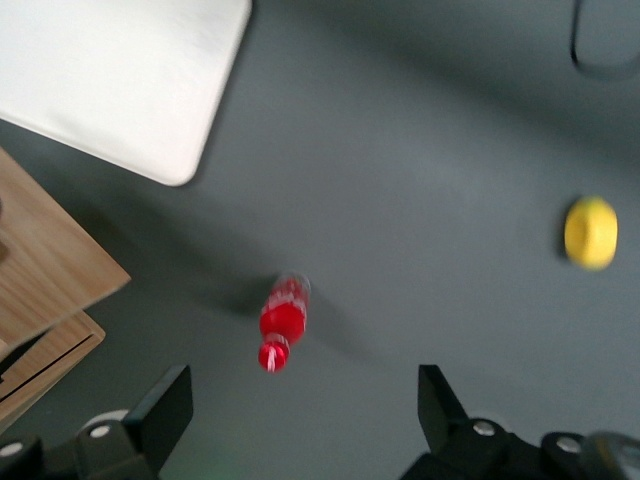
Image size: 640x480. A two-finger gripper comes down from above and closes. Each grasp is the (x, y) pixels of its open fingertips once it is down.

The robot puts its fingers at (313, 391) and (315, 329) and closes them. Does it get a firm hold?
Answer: No

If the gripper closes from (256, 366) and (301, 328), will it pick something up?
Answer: Yes

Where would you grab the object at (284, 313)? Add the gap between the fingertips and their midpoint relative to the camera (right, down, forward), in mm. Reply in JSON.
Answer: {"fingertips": [[243, 345], [309, 343]], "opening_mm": 67, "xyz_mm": [-48, 105, 389]}

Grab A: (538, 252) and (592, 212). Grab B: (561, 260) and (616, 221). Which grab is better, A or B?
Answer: B

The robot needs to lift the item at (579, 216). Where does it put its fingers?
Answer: [[568, 262], [612, 207]]

